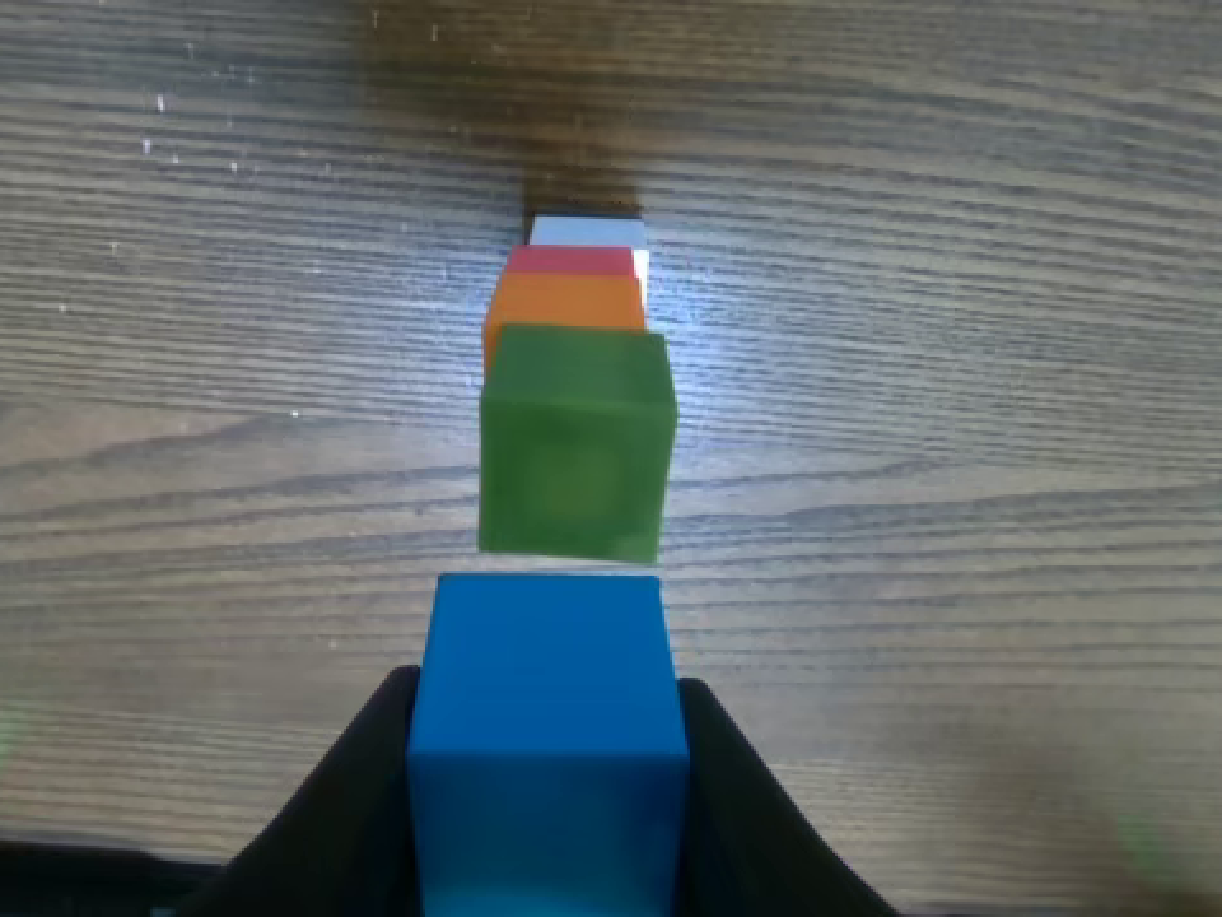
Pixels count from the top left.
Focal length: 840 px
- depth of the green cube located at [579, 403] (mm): 112
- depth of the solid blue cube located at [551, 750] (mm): 75
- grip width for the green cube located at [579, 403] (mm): 26
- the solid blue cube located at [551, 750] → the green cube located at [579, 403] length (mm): 51
